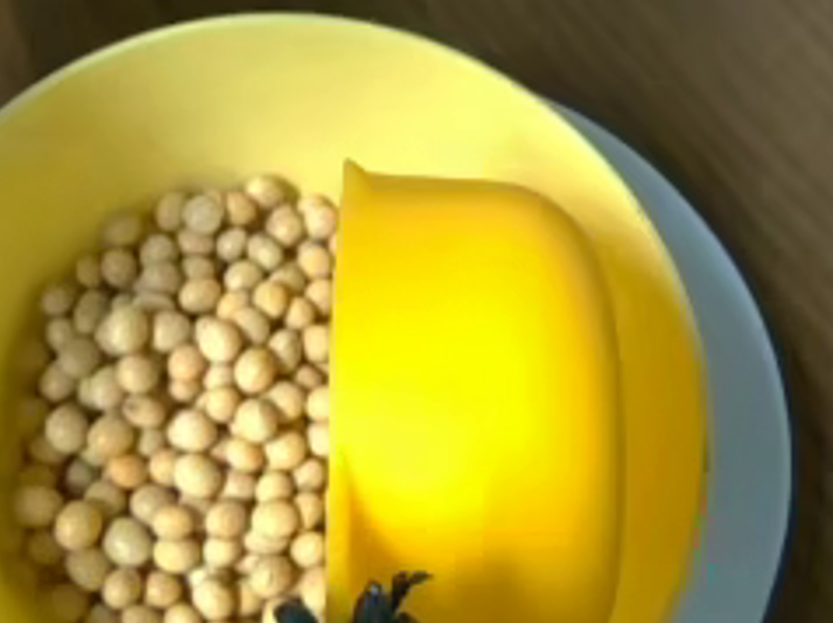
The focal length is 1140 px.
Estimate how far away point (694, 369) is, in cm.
15.4
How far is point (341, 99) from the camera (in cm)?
18.2
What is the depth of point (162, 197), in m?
0.200
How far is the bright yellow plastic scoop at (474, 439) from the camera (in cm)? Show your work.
Real size ≈ 2.8 cm
Opposite edges: (335, 437), (618, 443)
Apparent size = √((618 - 335)² + (443 - 437)²) = 283 px
Depth = focal length · real size / apparent size = 1140 · 2.8 / 283 = 11.3 cm
